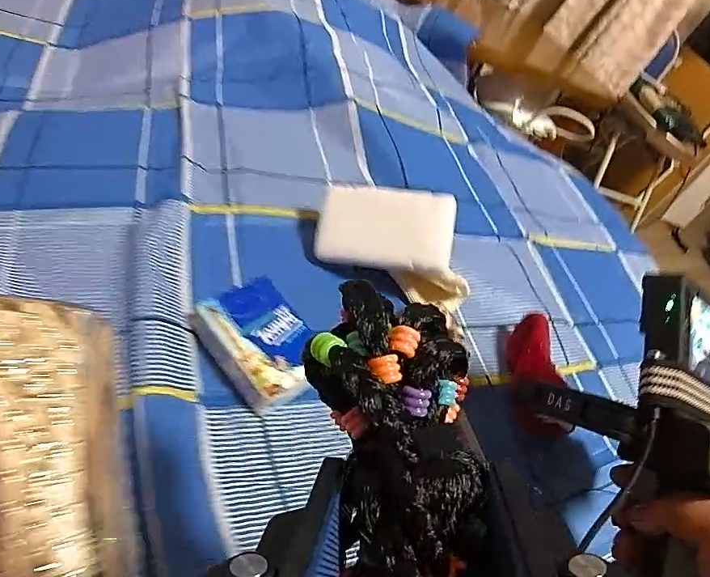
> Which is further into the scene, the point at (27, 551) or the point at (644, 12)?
point at (644, 12)
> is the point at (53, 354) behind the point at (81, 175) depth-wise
no
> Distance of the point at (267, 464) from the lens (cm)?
26
